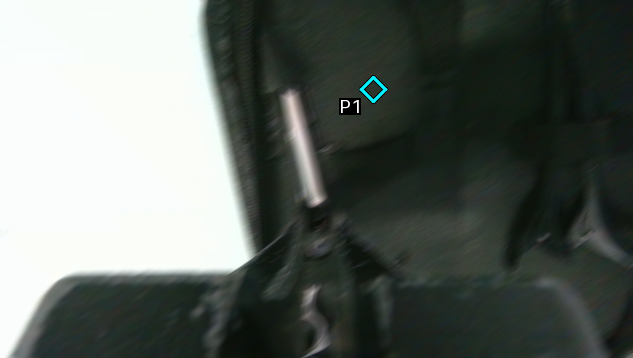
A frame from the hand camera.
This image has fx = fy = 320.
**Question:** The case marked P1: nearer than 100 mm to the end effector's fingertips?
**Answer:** Yes

